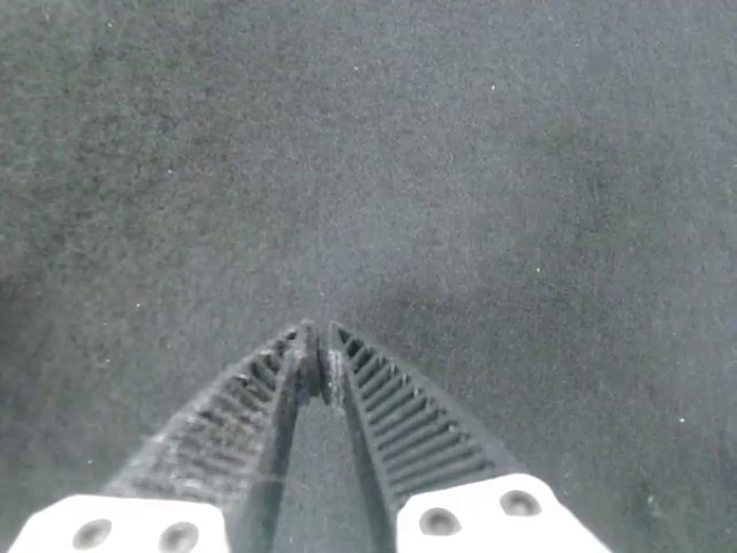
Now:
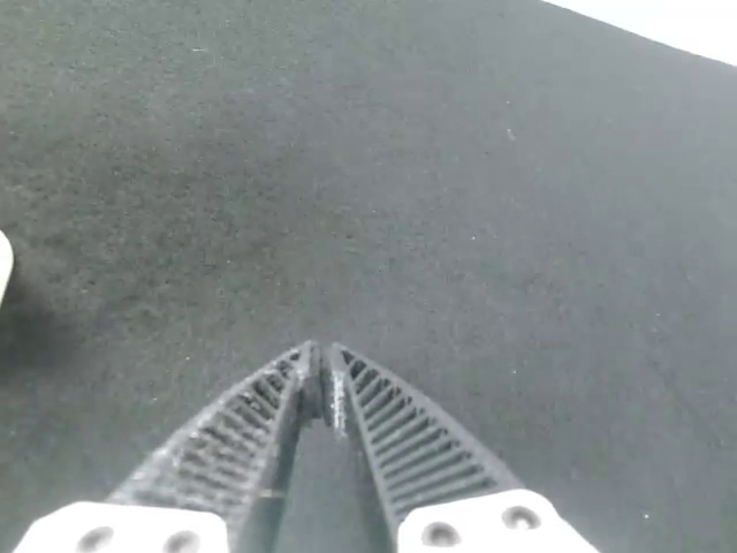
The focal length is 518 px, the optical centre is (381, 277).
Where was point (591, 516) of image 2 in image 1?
[617, 424]
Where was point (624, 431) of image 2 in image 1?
[667, 324]
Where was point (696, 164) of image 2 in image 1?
out of view
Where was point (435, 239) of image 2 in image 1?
[441, 105]
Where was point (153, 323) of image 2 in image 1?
[97, 258]
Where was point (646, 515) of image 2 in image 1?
[683, 417]
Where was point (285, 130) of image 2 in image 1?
out of view
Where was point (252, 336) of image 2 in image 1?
[216, 261]
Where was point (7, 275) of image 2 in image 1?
out of view
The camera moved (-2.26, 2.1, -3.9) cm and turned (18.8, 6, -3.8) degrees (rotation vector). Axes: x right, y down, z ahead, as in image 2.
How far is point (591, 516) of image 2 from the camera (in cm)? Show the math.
Match in image 1: (617, 424)
Lens distortion: small
Corrected for the turn = (617, 424) rotated by (-18.8, -6, 3.8) degrees = (570, 639)
Parallax in y = 639 - 516 = 123 px
Pixels from centre = 639 - 277 = 362 px
Depth = (focal length × move down - pixels from centre × move ahead) / parallax = (518 × 2.1 - 362 × (-3.9)) / 123 = (1087.8 - (-1411.8)) / 123 = 2499.6 / 123 = 20.3 cm
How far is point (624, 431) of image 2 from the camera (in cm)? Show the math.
Match in image 1: (667, 324)
Lens distortion: small
Corrected for the turn = (667, 324) rotated by (-18.8, -6, 3.8) degrees = (613, 519)
Parallax in y = 519 - 431 = 88 px
Pixels from centre = 519 - 277 = 242 px
Depth = (focal length × move down - pixels from centre × move ahead) / parallax = (518 × 2.1 - 242 × (-3.9)) / 88 = (1087.8 - (-943.8)) / 88 = 2031.6 / 88 = 23.1 cm
